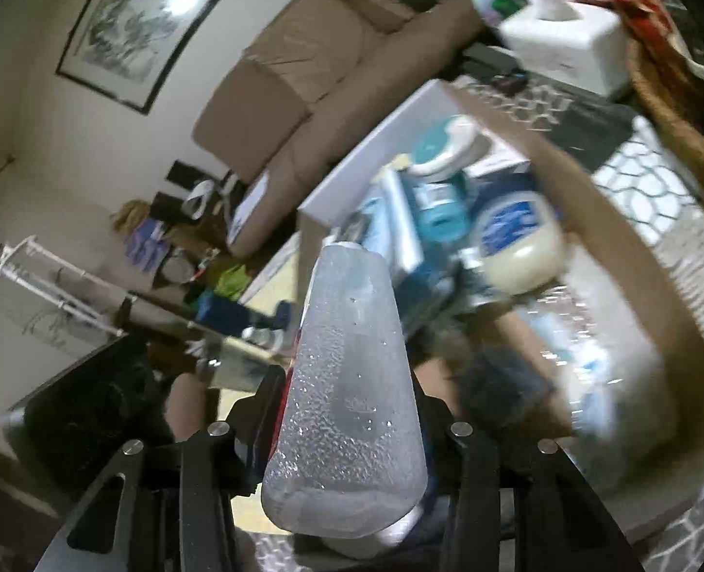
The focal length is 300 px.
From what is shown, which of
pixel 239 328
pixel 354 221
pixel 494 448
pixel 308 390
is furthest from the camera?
pixel 239 328

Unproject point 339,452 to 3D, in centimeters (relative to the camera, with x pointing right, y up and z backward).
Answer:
(-0.3, -4.8, -7.7)

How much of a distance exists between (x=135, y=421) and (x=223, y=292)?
153.8cm

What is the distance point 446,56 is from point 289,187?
2.444 ft

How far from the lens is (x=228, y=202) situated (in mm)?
1412

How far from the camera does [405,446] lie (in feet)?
0.266

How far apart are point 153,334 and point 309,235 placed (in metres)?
1.660

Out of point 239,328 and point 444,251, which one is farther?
point 239,328

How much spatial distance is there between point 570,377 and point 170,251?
2035mm

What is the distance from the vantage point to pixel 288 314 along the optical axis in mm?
358

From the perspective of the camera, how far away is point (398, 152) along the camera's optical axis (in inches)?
13.58

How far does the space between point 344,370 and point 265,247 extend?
124.7 centimetres

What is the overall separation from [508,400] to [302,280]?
234 mm

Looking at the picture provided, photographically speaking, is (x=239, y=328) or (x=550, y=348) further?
(x=239, y=328)

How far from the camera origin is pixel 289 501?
0.066 m

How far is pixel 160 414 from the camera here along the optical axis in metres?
0.115

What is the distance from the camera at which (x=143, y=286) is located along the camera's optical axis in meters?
1.725

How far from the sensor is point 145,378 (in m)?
0.112

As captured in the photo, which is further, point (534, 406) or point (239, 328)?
point (239, 328)

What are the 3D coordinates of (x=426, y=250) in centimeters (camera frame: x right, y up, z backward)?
(5.6, 2.6, -21.8)

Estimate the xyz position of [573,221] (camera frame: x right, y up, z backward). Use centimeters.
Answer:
(16.2, 4.8, -17.1)

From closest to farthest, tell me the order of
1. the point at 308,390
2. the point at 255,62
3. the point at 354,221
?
the point at 308,390 < the point at 354,221 < the point at 255,62

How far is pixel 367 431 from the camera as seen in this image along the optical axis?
84mm
